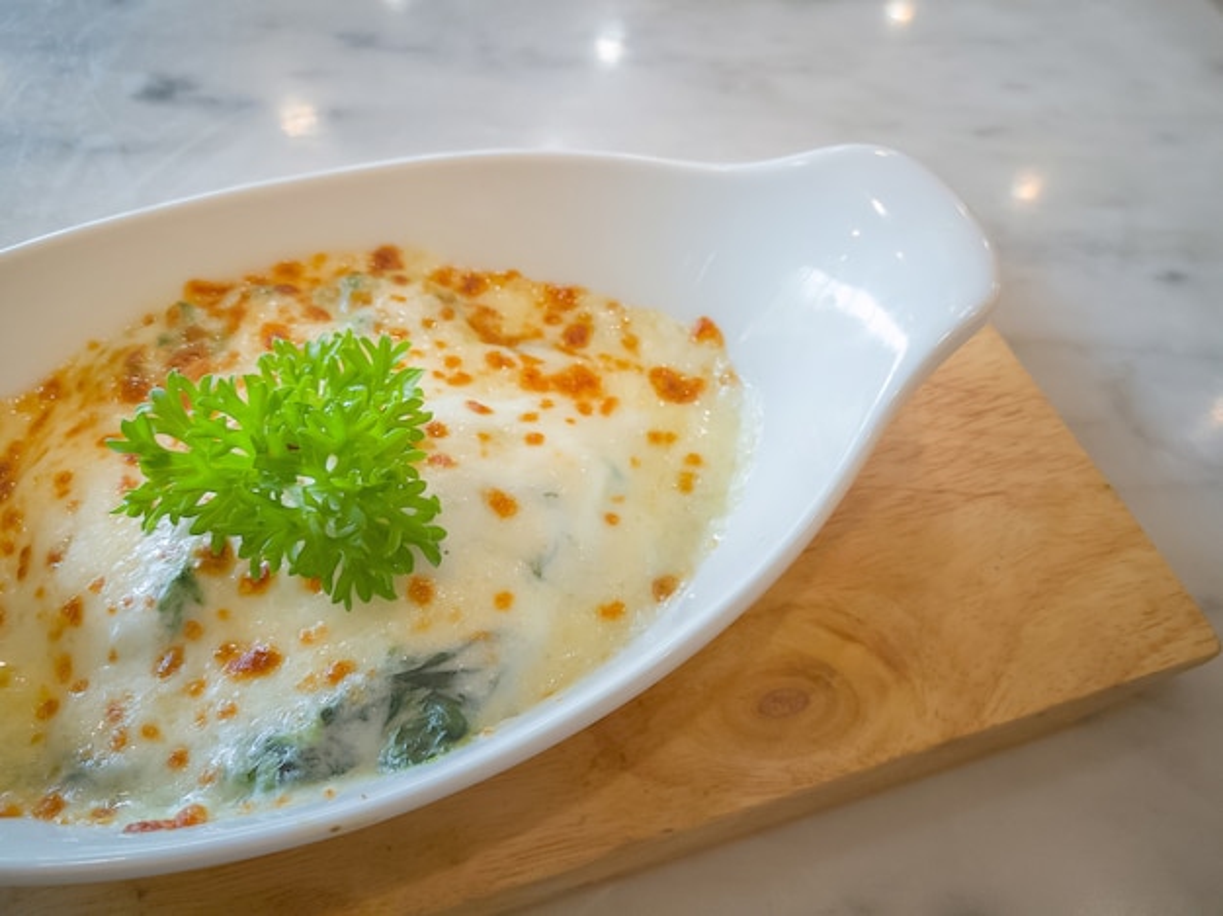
- please estimate depth for the parsley sprig near <294, 463>
- 22.8 cm
- How far are the spot at pixel <446, 606> and the parsley sprig near <294, 463> from each other?
- 2.9 cm
- How far back from the lens is the spot at pixel <98, 426>?
- 25.6 cm
